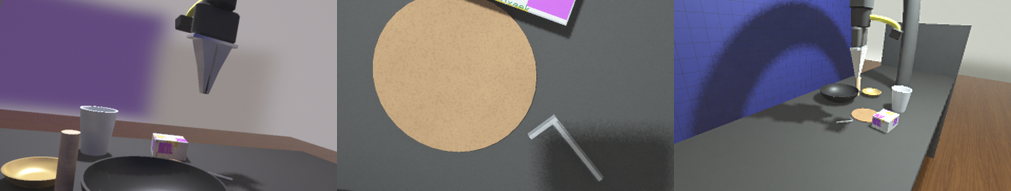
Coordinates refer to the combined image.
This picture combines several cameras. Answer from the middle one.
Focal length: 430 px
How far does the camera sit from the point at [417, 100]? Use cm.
approximately 28 centimetres
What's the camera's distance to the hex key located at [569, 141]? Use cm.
approximately 28 centimetres
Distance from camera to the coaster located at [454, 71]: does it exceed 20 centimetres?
yes
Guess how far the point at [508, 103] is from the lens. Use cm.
approximately 28 centimetres
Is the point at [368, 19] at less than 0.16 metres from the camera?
no
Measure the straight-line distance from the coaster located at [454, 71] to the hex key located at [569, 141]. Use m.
approximately 0.09 metres
